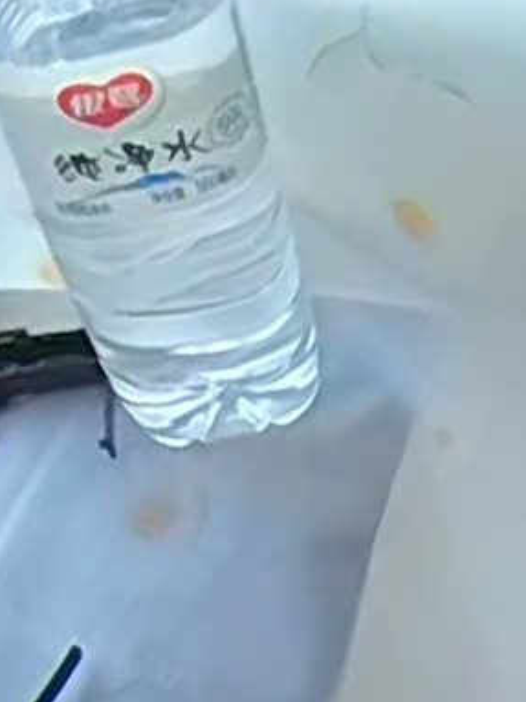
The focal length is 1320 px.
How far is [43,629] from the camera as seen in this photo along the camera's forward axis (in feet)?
1.203

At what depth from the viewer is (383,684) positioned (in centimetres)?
34.6

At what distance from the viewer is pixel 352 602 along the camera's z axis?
0.359 m

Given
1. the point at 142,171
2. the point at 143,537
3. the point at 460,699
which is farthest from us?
the point at 143,537

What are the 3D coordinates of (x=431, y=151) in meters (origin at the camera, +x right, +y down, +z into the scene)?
(0.044, -0.052, 0.341)

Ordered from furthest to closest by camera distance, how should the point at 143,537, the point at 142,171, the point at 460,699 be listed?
the point at 143,537
the point at 460,699
the point at 142,171

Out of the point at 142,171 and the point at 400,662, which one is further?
the point at 400,662

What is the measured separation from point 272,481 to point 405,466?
0.039 metres

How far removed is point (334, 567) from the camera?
365 mm

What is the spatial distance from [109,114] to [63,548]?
0.141 meters

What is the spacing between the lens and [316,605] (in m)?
0.359

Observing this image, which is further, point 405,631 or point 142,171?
point 405,631

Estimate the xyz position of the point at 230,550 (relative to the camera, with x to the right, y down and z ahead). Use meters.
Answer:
(-0.009, 0.055, 0.373)

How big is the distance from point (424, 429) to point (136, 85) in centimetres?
14.5

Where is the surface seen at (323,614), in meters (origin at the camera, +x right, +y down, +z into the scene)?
(0.016, 0.070, 0.357)

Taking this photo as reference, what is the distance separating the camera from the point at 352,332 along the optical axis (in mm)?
402

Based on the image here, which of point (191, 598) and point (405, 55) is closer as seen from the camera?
point (405, 55)

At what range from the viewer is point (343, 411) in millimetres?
395

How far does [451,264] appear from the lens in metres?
0.359

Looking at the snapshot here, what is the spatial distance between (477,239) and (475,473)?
6.5 centimetres

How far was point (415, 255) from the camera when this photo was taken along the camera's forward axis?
1.196ft

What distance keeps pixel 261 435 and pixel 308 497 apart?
27 millimetres
